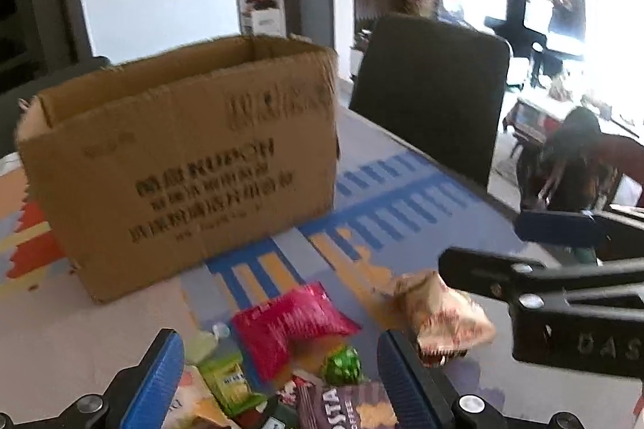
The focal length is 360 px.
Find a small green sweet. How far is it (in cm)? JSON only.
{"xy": [345, 365], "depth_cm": 19.3}
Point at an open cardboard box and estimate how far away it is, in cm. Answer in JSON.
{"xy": [181, 163], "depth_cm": 22.3}
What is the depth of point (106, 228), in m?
0.223
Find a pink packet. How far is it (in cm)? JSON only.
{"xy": [293, 327], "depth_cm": 21.2}
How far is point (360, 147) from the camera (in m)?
0.424
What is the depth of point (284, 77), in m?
0.221
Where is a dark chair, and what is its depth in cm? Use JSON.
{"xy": [435, 105], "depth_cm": 67.8}
